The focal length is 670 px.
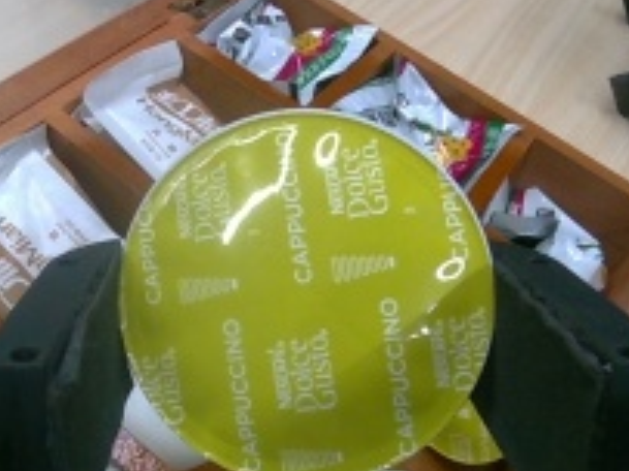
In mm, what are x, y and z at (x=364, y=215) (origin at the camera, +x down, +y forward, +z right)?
(-3, 92, 6)

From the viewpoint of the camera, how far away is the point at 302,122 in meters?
0.092

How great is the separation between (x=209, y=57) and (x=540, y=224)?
0.426 feet

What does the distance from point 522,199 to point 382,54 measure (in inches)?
3.16

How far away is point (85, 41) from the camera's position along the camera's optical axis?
0.239 meters

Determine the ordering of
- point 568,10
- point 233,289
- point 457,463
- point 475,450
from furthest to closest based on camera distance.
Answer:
point 568,10, point 457,463, point 475,450, point 233,289

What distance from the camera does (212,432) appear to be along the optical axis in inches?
3.61

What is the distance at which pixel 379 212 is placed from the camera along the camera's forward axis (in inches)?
3.64

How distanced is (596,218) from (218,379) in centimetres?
21.9

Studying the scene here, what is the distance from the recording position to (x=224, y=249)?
0.299ft

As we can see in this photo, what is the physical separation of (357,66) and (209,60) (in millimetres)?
58

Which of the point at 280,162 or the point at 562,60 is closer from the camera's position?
the point at 280,162

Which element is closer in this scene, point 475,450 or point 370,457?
point 370,457

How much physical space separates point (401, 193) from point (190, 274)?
31 mm

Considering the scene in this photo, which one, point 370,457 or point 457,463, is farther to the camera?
point 457,463

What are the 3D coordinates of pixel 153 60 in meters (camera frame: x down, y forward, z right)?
(-0.063, 0.236, -0.058)

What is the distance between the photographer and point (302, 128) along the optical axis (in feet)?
0.303

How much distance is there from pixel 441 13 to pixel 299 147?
33.7 centimetres

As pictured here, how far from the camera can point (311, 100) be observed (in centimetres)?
24.6

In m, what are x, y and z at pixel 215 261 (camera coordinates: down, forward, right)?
(0.004, 0.091, -0.014)

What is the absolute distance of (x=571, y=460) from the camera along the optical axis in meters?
0.077

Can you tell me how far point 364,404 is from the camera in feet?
0.305

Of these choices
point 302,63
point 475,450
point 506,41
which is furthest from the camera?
point 506,41
